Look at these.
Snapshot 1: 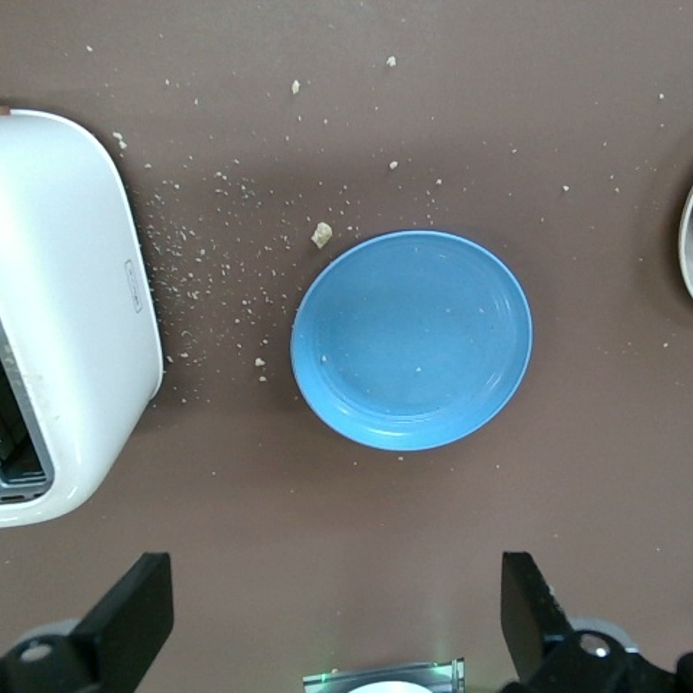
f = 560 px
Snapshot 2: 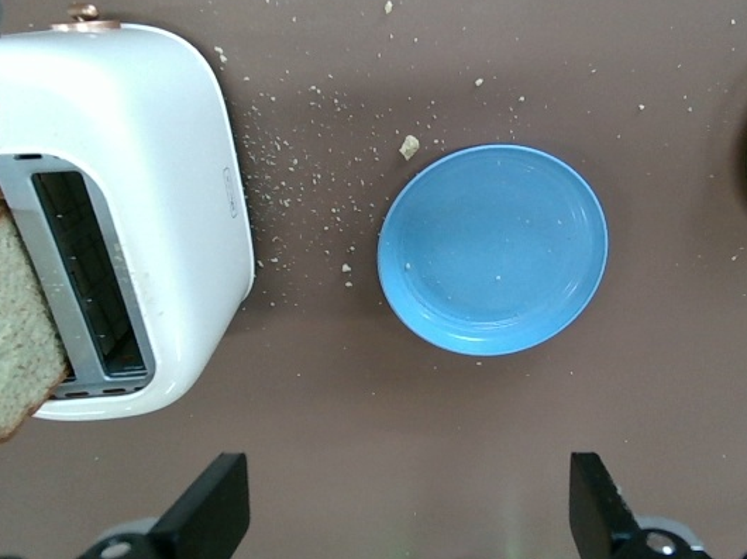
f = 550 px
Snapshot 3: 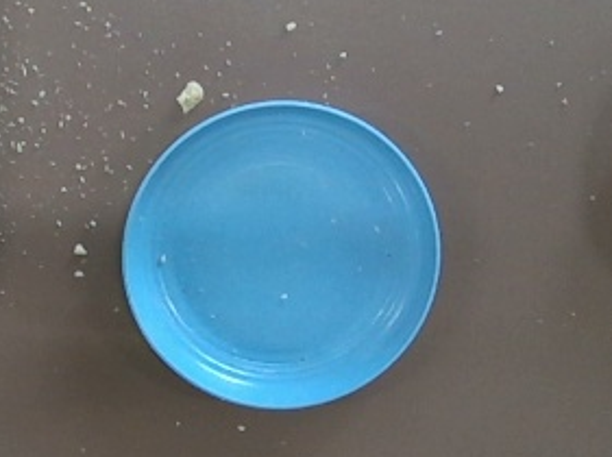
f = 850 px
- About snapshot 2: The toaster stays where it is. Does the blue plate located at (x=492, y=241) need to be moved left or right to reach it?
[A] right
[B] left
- [B] left
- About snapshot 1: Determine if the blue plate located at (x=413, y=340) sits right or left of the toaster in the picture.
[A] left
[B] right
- [B] right
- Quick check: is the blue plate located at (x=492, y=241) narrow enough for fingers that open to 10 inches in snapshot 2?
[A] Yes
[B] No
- [A] Yes
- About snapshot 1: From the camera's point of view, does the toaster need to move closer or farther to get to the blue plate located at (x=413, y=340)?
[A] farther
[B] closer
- [A] farther
